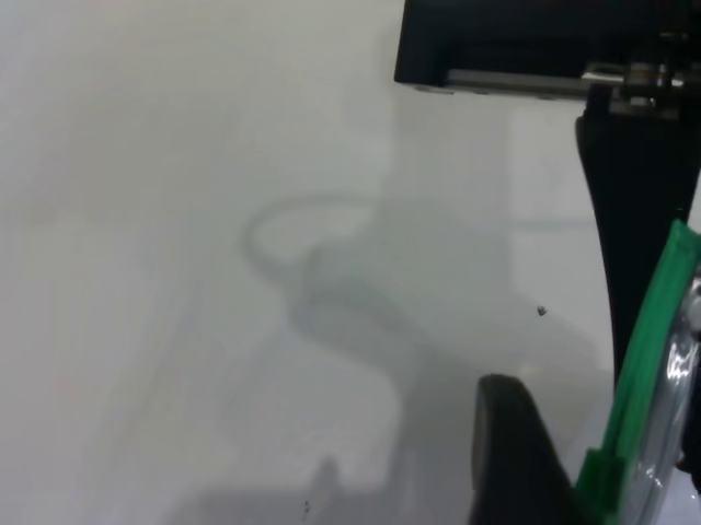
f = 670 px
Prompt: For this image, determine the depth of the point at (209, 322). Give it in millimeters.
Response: That's 313 mm.

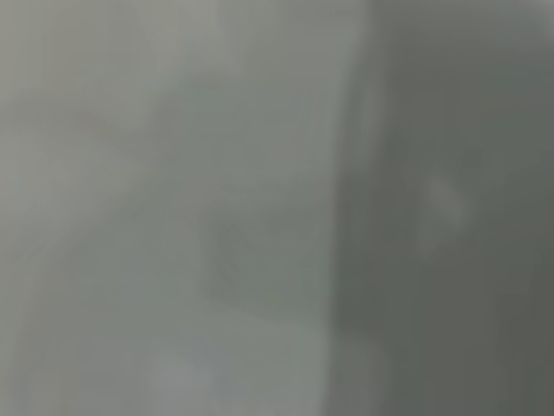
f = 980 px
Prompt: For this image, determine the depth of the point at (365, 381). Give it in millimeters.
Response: That's 292 mm.

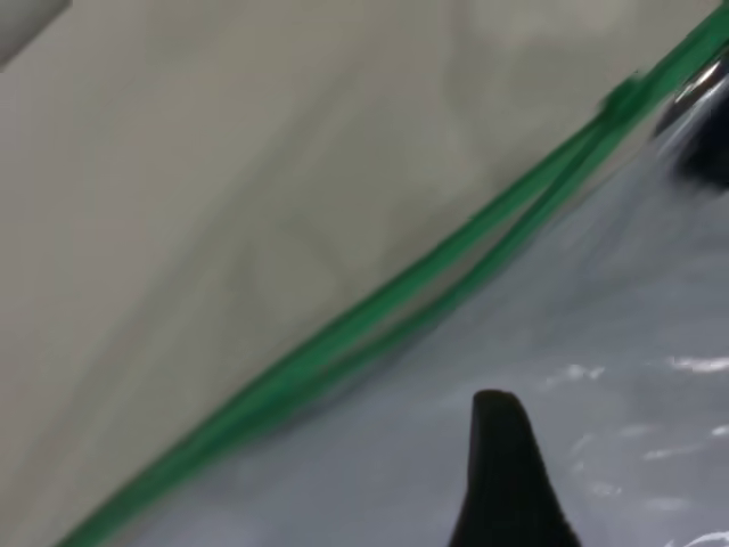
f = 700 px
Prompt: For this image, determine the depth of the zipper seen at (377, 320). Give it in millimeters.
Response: That's 327 mm.

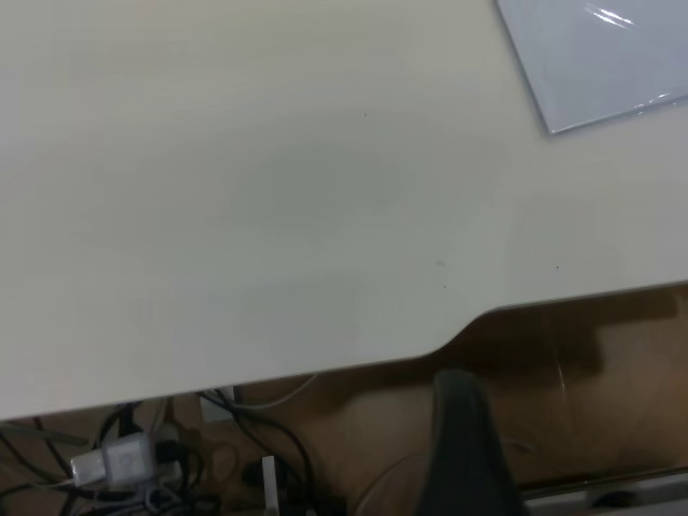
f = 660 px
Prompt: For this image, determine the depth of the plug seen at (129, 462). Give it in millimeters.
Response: That's 1081 mm.

